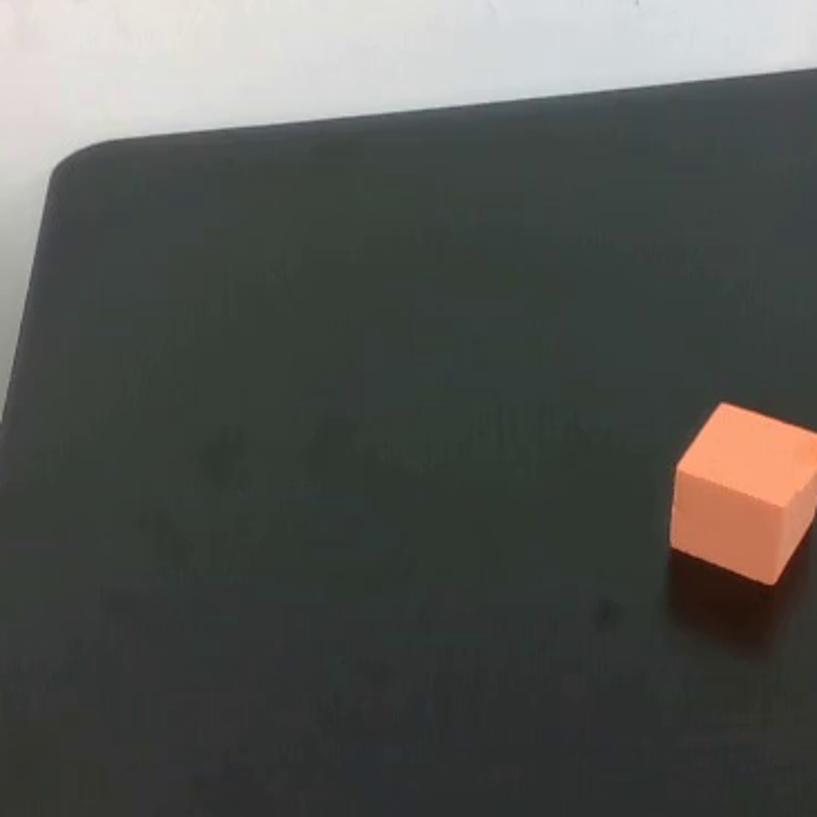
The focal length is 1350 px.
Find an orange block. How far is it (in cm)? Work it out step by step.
Location: (748, 494)
Edges: (718, 567), (771, 418)
Apparent span = √((771 − 718)² + (567 − 418)²) = 158 px
Physical span ≈ 5.2 cm
Depth = focal length × physical span ÷ apparent span = 1350 × 5.2 ÷ 158 = 44.4 cm
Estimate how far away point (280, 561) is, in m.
0.456
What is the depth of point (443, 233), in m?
0.607
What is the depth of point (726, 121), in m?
0.670
